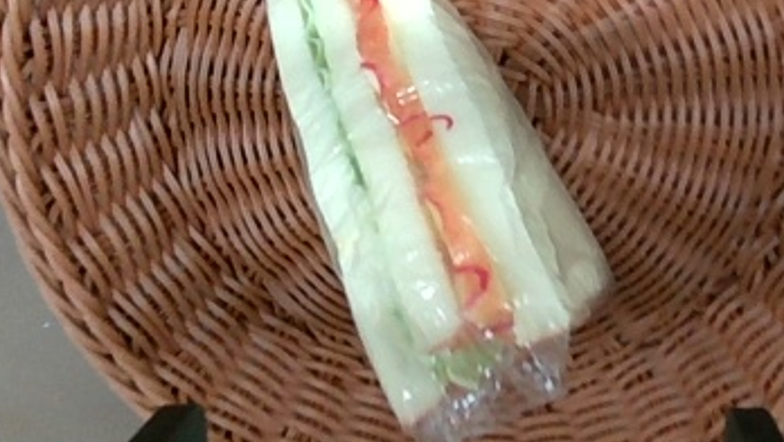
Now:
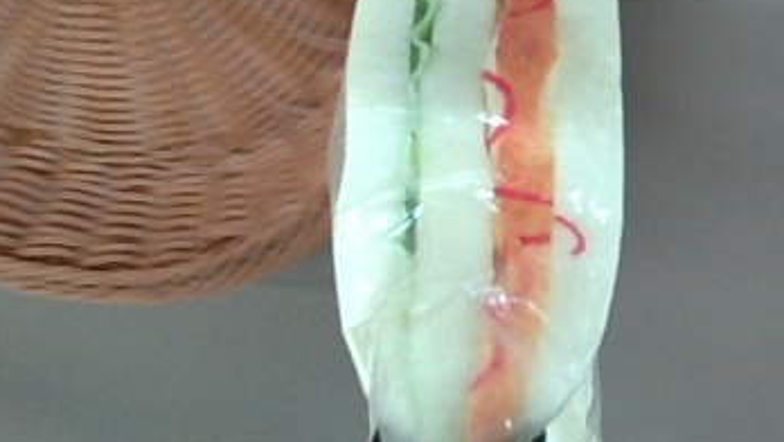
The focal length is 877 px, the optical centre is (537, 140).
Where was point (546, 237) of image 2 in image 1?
moved
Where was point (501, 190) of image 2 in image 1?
moved
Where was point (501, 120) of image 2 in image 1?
moved
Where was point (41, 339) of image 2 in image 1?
out of view
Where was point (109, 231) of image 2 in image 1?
out of view
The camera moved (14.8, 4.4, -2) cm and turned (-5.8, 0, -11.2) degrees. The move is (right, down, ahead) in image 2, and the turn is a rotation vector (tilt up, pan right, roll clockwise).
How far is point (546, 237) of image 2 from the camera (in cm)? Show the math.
Same point in image 1: it moved, so can't triangulate
Depth ≈ 14.0 cm
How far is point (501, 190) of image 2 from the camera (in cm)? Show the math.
Same point in image 1: it moved, so can't triangulate
Depth ≈ 14.2 cm
